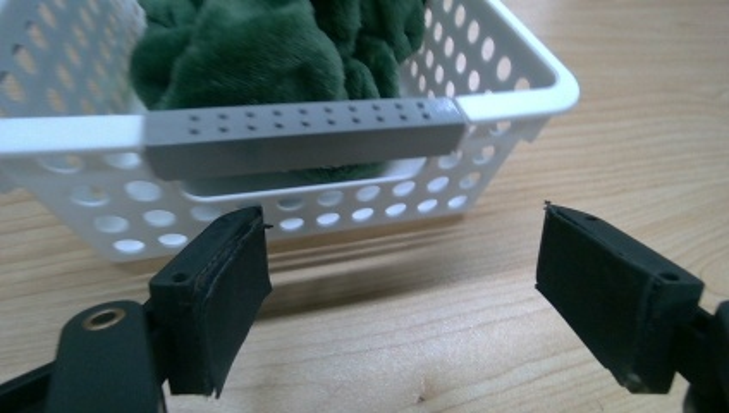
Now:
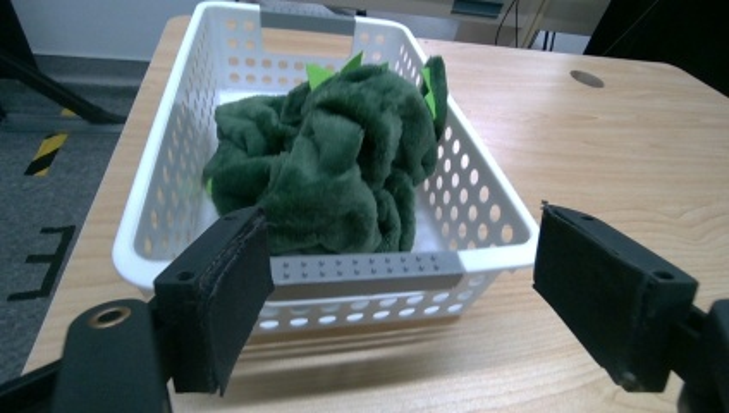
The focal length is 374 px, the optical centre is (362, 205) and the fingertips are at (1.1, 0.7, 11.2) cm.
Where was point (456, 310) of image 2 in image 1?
[459, 205]
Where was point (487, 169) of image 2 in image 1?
[491, 14]
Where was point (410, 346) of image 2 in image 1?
[403, 254]
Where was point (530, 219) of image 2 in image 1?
[555, 61]
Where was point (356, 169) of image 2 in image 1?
[306, 3]
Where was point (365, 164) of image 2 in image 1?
[321, 10]
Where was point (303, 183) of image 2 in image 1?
[229, 23]
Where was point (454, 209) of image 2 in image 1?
[450, 85]
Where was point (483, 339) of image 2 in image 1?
[495, 240]
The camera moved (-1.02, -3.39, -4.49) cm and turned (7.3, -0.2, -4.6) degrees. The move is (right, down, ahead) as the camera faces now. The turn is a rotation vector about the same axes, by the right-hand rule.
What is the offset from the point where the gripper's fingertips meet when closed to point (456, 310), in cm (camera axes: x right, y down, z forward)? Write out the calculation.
Match in image 1: (459, 205)
Lens distortion: small
With the camera's turn undone = (459, 205) rotated by (-7.3, 0.2, 4.6) degrees = (459, 261)
Disparity in y = 261 - 310 = -49 px
Pixels from centre = 261 - 205 = 56 px
Depth = (focal length * move down - pixels from centre * move ahead) / disparity = (374 * (-3.39) - 56 * (-4.49)) / (-49) = (-1267.86 - (-251.44)) / (-49) = -1016.42 / (-49) = 20.7 cm
Right of the camera = (x - centre x) * depth / focal length = (456 - 362) * 20.7 / 374 = 5.2 cm
Down from the camera = (y - centre y) * depth / focal length = (310 - 205) * 20.7 / 374 = 5.8 cm
Offset = (right, down, depth) - fingertips = (5.2, 5.8, 20.7) - (1.1, 0.7, 11.2) = (4.1, 5.1, 9.5) cm
Would the fingertips close on that exact spot? no
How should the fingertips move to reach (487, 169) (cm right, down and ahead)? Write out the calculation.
Match in image 1: (491, 14)
Lens distortion: small
With the camera's turn undone = (491, 14) rotated by (-7.3, 0.2, 4.6) degrees = (498, 81)
Disparity in y = 81 - 169 = -88 px
Pixels from centre = 81 - 205 = -124 px
Depth = (focal length * move down - pixels from centre * move ahead) / disparity = (374 * (-3.39) - (-124) * (-4.49)) / (-88) = (-1267.86 - 556.76) / (-88) = -1824.62 / (-88) = 20.7 cm
Right of the camera = (x - centre x) * depth / focal length = (487 - 362) * 20.7 / 374 = 6.9 cm
Down from the camera = (y - centre y) * depth / focal length = (169 - 205) * 20.7 / 374 = -2.0 cm
Offset = (right, down, depth) - fingertips = (6.9, -2.0, 20.7) - (1.1, 0.7, 11.2) = (5.8, -2.7, 9.5) cm
Would the fingertips close on that exact spot? no
